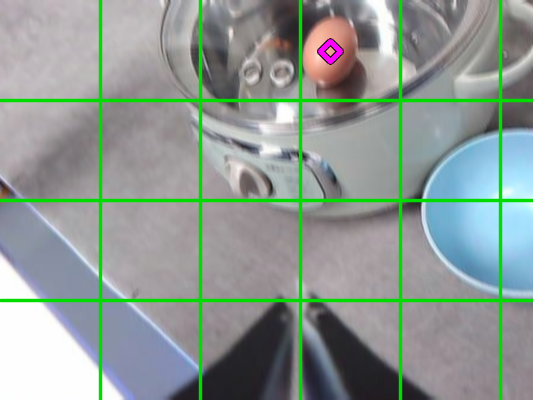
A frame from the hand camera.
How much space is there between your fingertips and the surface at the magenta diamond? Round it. approx 32 centimeters
